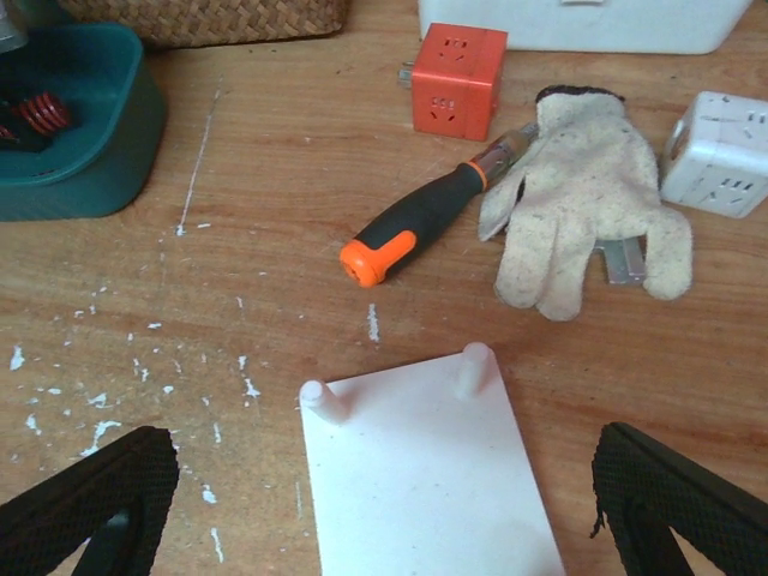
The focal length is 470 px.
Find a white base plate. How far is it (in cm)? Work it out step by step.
Position in the image: (425, 489)
Edge pixels: (312, 490), (529, 462)
Size in pixels = sqrt((529 - 312)^2 + (490 - 462)^2) = 219 px
Actual size ≈ 11.9 cm
Depth = focal length * actual size / size in pixels = 470 * 11.9 / 219 = 25.5 cm
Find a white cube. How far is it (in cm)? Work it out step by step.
Position in the image: (715, 150)
Edge pixels: (708, 210), (729, 95)
Size in pixels = sqrt((729 - 708)^2 + (210 - 95)^2) = 117 px
Actual size ≈ 7.2 cm
Depth = focal length * actual size / size in pixels = 470 * 7.2 / 117 = 28.9 cm
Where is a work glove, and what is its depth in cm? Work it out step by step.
Position in the image: (582, 186)
Edge pixels: (479, 219), (658, 183)
Size in pixels = sqrt((658 - 479)^2 + (219 - 183)^2) = 183 px
Actual size ≈ 12.0 cm
Depth = focal length * actual size / size in pixels = 470 * 12.0 / 183 = 30.8 cm
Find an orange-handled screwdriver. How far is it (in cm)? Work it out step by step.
Position in the image: (403, 231)
Edge pixels: (429, 182), (456, 217)
Size in pixels = sqrt((456 - 429)^2 + (217 - 182)^2) = 44 px
Actual size ≈ 3.0 cm
Depth = focal length * actual size / size in pixels = 470 * 3.0 / 44 = 32.0 cm
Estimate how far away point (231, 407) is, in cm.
29.6
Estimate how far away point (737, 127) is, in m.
0.28
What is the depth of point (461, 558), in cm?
23.5
